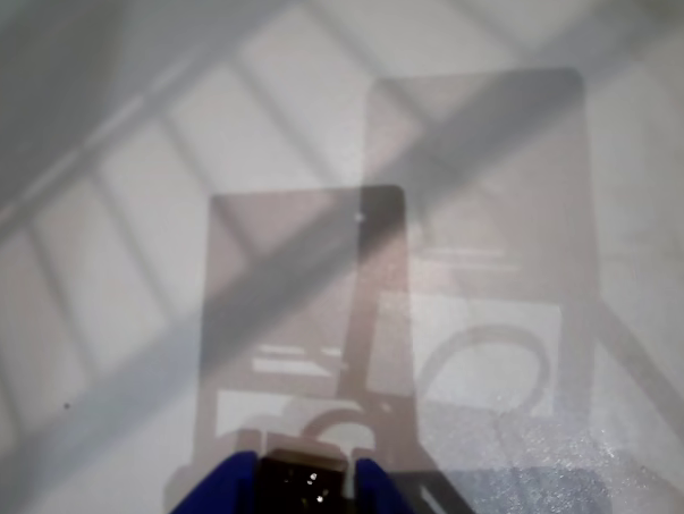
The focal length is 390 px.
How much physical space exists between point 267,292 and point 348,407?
3.2 centimetres

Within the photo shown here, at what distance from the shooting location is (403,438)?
0.080 metres

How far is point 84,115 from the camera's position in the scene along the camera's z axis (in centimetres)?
12.1

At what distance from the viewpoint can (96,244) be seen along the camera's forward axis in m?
0.110

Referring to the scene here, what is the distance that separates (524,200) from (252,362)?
0.070m

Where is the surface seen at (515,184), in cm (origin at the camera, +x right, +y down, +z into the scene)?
(3.6, -1.5, 8.3)

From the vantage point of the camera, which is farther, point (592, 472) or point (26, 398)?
point (26, 398)

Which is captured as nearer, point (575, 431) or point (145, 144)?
point (575, 431)

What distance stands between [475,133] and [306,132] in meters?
0.040

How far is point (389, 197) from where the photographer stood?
90 mm

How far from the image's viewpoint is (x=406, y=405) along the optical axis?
8.1 centimetres

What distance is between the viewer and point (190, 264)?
0.101m

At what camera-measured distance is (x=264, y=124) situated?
103 millimetres

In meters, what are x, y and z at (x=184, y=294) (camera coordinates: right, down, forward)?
(-0.040, 0.010, 0.100)

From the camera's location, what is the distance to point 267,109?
0.103 m

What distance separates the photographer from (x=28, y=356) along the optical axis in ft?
0.359

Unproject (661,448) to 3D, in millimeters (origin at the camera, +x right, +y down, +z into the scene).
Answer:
(56, 34, 68)

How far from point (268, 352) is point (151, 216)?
0.051 metres

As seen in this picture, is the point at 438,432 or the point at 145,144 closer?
the point at 438,432

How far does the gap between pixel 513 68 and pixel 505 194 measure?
0.094ft

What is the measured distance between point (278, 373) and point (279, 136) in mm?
58
